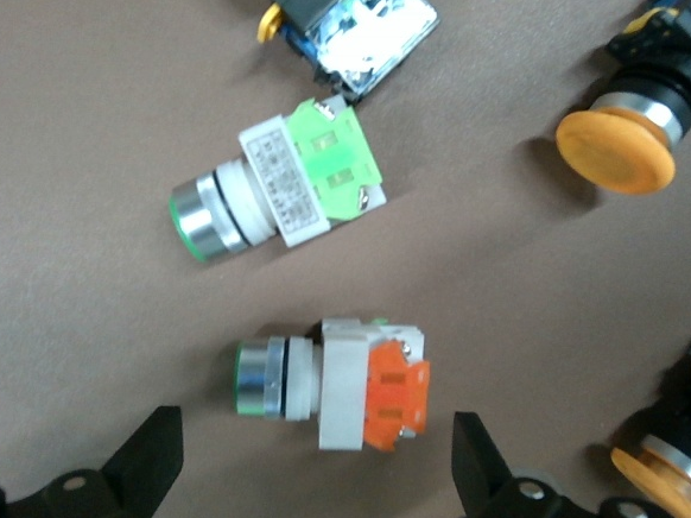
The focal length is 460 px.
<question>If I drew a straight line from the orange block at (343,385) to the surface at (112,341), how long would it be (millimeters)?</question>
<answer>86 millimetres.</answer>
<question>If I drew a straight line from the light-green-block button at (283,182) to the surface at (375,39), how long would it be (millimeters)?</question>
<answer>49 millimetres.</answer>
<question>If I drew a straight line from the surface at (582,314) to the surface at (300,277), how long would it be (millimeters)?</question>
<answer>110 millimetres.</answer>
<question>If I drew a straight line from the surface at (513,181) to the surface at (335,114), how long would it be (millimeters)?</question>
<answer>75 millimetres.</answer>
<question>Has the light-green-block button at (283,182) got more than 60 millimetres of space between it and the camera? (yes/no)</question>
<answer>Yes.</answer>
